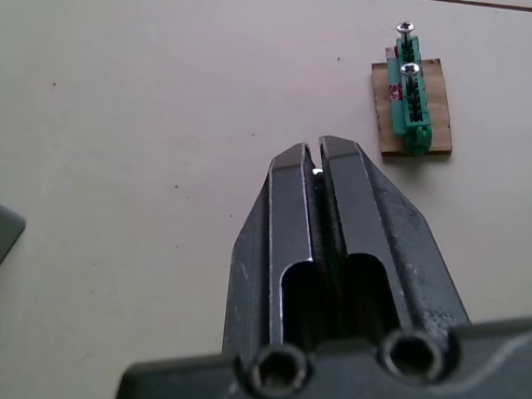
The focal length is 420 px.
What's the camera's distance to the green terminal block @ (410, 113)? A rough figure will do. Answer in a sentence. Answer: Looking through the camera, the green terminal block @ (410, 113) is about 15 cm away.
